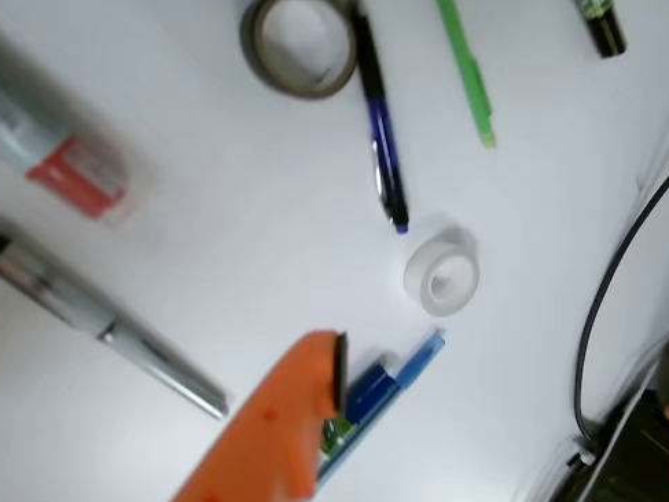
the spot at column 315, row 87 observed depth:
0.20 metres.
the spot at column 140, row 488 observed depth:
0.26 metres.
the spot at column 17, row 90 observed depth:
0.17 metres.
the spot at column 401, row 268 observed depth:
0.28 metres.
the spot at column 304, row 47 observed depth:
0.21 metres.
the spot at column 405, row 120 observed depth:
0.25 metres.
